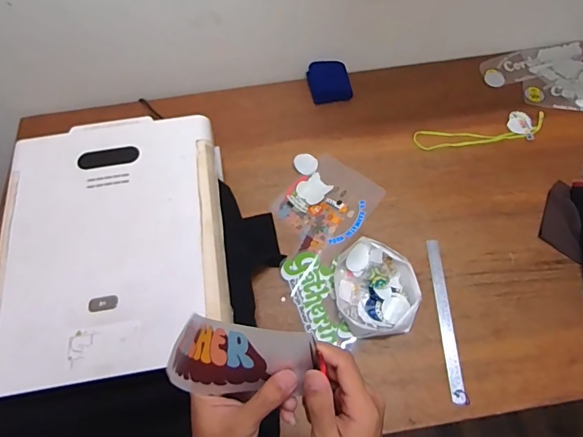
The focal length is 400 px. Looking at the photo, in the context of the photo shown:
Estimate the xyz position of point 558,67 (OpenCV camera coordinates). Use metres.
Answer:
(0.766, -0.435, 1.156)

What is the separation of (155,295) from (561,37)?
1.319m

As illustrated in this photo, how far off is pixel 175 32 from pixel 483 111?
2.724ft

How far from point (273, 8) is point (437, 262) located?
0.743 m

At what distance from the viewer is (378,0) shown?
103.2cm

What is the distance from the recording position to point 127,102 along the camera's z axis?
3.695 ft

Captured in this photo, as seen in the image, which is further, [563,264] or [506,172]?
[506,172]

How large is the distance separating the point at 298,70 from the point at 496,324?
2.696 ft

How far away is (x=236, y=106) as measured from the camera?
1122 mm

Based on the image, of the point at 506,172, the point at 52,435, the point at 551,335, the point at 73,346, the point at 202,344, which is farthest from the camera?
the point at 506,172

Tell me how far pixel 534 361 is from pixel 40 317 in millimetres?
918

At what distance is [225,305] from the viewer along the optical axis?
69.5 cm

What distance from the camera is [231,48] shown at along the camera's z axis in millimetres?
1067

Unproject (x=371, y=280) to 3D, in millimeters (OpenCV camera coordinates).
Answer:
(168, 131, 850)

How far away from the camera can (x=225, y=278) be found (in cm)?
72.5

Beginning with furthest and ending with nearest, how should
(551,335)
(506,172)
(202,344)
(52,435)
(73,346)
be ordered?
(506,172), (551,335), (52,435), (73,346), (202,344)

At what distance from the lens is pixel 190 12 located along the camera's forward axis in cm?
96.5

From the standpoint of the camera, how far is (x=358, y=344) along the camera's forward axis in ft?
2.673

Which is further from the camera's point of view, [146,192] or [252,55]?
[252,55]

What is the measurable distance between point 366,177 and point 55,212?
681 mm

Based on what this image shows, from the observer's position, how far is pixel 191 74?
1099mm

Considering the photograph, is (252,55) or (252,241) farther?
(252,55)

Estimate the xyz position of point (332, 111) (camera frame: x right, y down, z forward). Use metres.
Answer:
(0.111, -0.294, 1.100)
